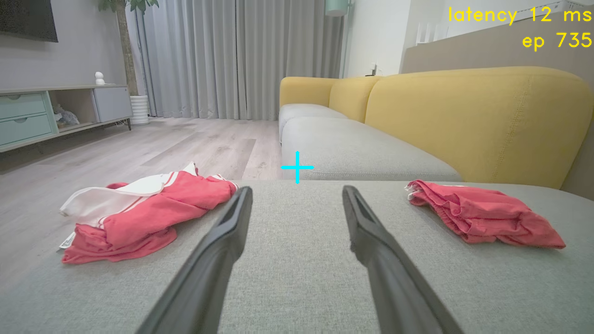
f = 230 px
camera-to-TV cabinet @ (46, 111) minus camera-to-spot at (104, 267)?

Around 1297mm, I think.

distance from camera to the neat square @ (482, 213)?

Somewhere near 287mm.

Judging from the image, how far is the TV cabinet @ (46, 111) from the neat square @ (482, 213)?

Best guess: 2470mm.

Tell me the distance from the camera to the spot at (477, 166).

Looks like 734mm.

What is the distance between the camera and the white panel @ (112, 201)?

Its depth is about 288mm.

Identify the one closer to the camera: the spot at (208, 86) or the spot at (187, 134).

Closer: the spot at (187, 134)

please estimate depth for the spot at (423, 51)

Approximately 1520mm.

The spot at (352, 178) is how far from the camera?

The depth is 687mm.

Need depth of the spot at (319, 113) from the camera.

Roughly 1831mm from the viewpoint.

